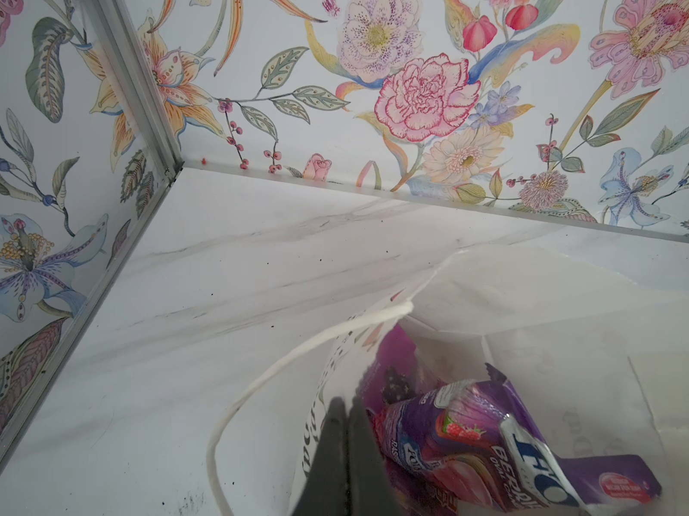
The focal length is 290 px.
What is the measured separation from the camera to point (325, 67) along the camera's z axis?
0.42 metres

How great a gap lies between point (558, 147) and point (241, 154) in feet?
1.86

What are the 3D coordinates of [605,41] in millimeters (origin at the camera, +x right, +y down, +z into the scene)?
(352, -274, 379)

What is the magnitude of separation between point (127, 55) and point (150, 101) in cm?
6.4

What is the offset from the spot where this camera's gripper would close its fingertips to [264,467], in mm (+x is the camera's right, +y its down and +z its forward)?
(-84, 154, 208)

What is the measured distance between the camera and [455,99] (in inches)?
17.51

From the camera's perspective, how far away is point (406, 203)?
1.757ft

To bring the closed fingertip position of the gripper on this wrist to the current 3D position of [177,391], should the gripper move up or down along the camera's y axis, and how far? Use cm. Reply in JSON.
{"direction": "down", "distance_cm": 9.3}

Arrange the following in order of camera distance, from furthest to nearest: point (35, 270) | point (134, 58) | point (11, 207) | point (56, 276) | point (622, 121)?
point (622, 121)
point (134, 58)
point (56, 276)
point (35, 270)
point (11, 207)

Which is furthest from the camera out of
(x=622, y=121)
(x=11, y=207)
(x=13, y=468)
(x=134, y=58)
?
(x=622, y=121)

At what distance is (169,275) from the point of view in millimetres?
407

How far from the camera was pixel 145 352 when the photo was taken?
13.81 inches

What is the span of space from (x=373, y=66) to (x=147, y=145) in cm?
40.0

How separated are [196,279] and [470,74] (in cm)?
48.4

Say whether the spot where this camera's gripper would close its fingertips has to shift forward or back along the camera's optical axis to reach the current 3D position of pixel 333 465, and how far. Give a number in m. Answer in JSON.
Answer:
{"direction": "back", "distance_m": 0.028}

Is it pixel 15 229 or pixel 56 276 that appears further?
pixel 56 276

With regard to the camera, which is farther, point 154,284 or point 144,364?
point 154,284

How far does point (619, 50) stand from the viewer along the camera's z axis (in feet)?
1.27

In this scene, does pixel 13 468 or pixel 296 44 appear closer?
pixel 13 468

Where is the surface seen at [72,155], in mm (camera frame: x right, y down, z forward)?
(-349, -123, 373)

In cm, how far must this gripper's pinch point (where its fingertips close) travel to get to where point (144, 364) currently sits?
34.6

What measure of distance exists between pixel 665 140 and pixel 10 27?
900 millimetres

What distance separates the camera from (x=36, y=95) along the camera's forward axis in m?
0.32

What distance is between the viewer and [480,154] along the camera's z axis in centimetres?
51.1

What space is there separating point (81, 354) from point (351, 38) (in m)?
0.50

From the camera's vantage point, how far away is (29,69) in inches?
12.17

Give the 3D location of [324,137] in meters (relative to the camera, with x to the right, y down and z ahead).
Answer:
(-0.034, -0.198, 0.503)
